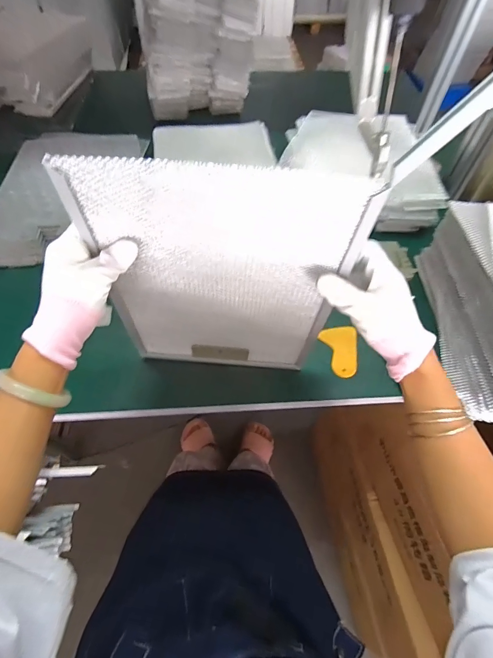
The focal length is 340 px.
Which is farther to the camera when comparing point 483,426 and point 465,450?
point 483,426

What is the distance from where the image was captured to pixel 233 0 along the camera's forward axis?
2.748 feet

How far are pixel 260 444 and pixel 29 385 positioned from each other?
3.206 feet

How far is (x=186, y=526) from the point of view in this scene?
583 mm

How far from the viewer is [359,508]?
83.0 centimetres

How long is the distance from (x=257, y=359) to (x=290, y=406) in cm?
9.1

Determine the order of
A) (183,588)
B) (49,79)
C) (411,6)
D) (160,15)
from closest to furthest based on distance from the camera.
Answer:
(411,6) < (183,588) < (160,15) < (49,79)

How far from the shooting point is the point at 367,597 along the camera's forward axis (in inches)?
32.49

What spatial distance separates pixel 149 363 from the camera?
1.769ft

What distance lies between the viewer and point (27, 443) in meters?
0.298

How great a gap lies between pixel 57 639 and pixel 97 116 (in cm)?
117.6

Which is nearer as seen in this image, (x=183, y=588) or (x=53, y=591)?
(x=53, y=591)

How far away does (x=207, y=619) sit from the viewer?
46.6cm

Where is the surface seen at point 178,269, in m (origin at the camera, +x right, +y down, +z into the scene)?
(-0.070, -0.061, 0.352)

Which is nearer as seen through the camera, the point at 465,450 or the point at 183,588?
the point at 465,450

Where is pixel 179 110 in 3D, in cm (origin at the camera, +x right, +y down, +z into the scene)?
(-18.8, -61.6, 96.2)

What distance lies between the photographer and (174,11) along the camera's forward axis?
812mm

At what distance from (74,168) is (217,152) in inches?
25.32

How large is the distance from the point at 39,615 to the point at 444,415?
387 mm

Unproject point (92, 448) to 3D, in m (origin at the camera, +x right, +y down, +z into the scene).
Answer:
(-0.616, 0.479, 1.366)

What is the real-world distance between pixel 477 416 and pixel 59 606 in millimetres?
544

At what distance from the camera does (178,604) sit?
484 mm

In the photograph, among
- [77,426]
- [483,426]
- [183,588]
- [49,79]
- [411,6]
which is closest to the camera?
[411,6]
